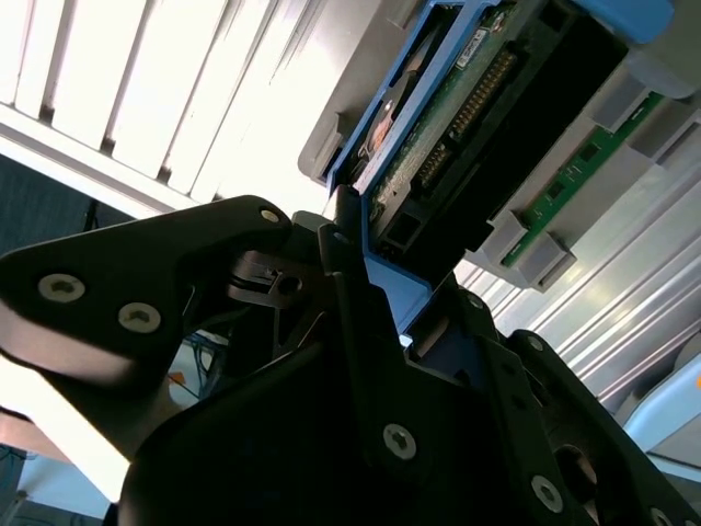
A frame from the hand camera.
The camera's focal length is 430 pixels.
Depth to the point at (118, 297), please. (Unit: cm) 7.0 centimeters
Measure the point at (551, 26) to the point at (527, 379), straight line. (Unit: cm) 8.0 centimeters
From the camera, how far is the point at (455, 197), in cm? 11.9 centimeters
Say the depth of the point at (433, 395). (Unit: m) 0.084 meters
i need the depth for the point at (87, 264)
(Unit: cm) 7.3 centimeters
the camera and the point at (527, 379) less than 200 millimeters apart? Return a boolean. true
